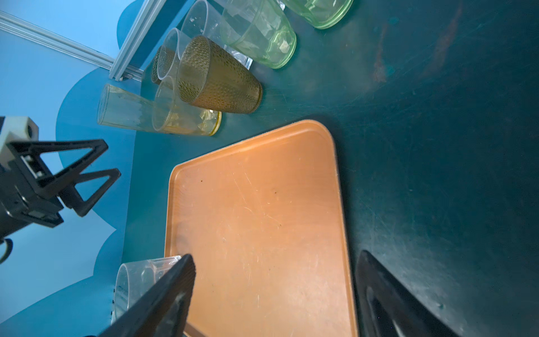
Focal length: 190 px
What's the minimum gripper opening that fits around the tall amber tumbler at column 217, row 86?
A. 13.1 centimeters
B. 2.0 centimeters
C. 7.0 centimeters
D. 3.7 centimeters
C. 7.0 centimeters
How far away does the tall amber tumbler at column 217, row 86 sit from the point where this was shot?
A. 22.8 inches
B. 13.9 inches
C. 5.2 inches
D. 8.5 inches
D. 8.5 inches
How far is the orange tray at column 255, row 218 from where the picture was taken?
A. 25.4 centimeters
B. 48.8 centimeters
A. 25.4 centimeters
